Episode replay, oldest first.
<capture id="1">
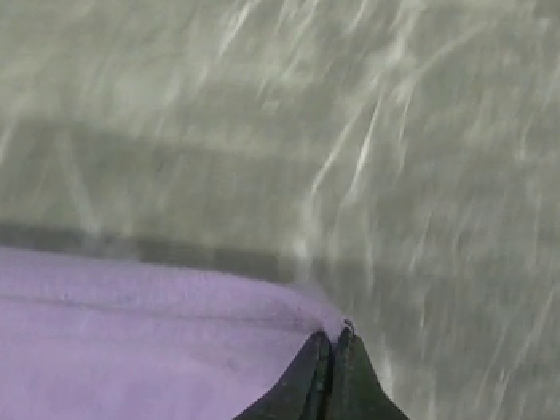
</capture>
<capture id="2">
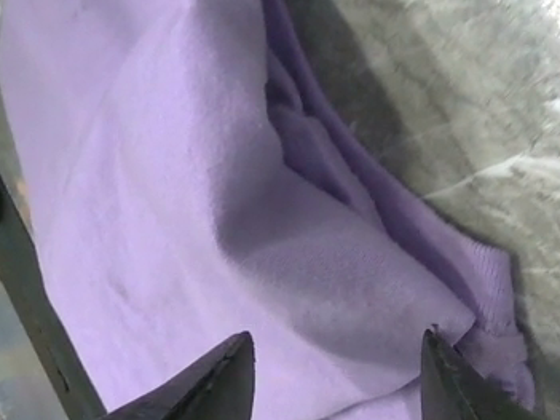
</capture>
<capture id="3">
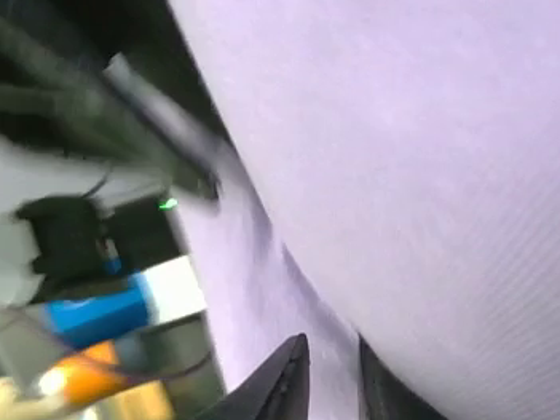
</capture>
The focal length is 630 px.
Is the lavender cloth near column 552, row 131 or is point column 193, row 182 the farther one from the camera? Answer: point column 193, row 182
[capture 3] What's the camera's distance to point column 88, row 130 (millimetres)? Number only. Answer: 170
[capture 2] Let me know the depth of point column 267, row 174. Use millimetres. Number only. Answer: 149
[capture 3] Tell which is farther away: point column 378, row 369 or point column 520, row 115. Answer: point column 378, row 369
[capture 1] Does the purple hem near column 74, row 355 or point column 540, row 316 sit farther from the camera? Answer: point column 540, row 316
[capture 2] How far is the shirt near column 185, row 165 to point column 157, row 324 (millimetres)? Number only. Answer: 101
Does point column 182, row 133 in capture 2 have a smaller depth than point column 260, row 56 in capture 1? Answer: yes
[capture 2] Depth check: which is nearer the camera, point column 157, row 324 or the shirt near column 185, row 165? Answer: shirt near column 185, row 165
